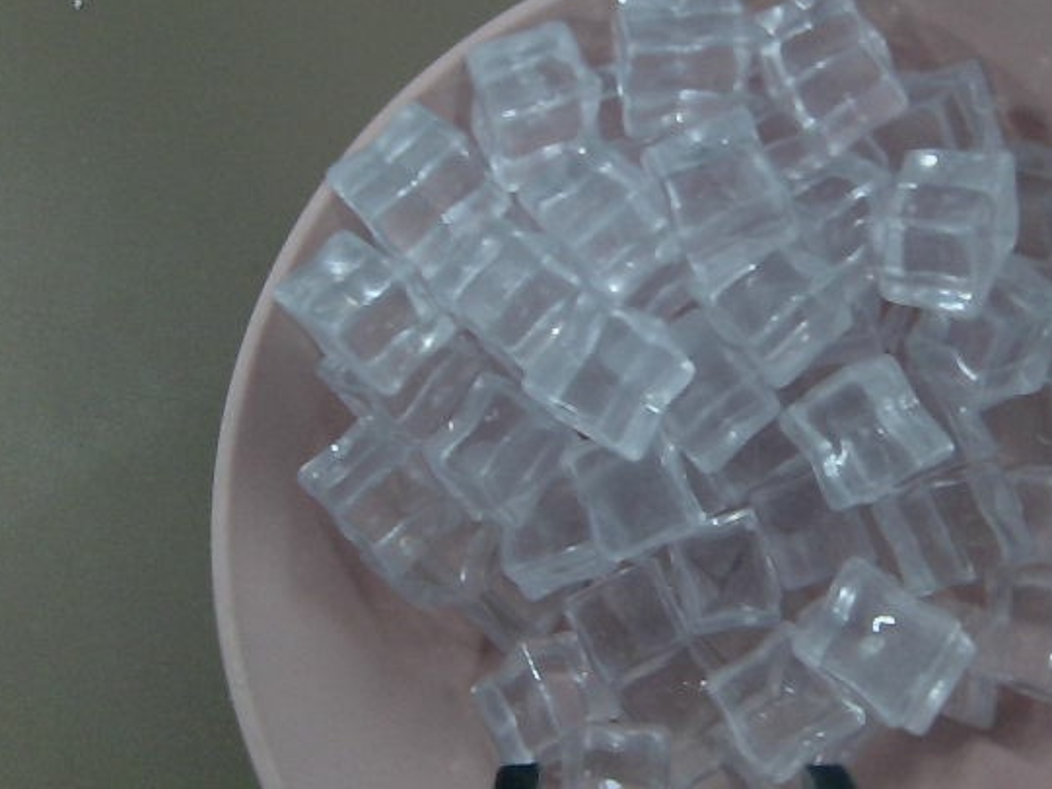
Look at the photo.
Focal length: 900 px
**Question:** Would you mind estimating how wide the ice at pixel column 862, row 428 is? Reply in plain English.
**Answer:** Roughly 2.5cm.

